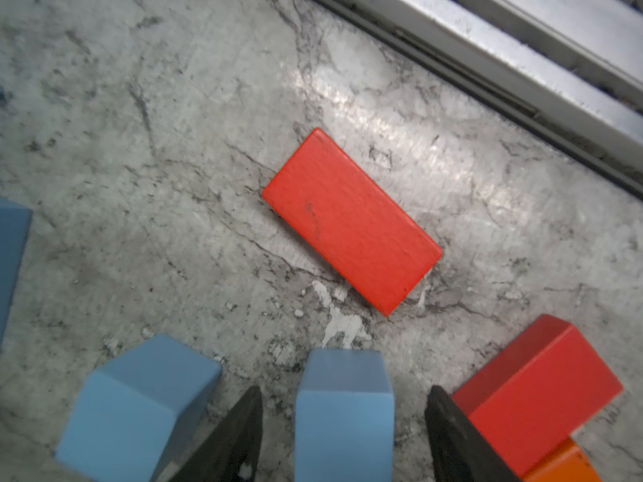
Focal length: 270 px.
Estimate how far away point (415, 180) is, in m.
0.102
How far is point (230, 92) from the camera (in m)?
0.101
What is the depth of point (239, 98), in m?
0.101
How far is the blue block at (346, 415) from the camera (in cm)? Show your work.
Physical size ≈ 2.8 cm
Endpoints: (295, 414), (394, 416)
Apparent size = sqrt((394 - 295)^2 + (416 - 414)^2) = 99 px
Distance from the camera = focal length * physical size / apparent size = 270 * 2.8 / 99 = 7.6 cm
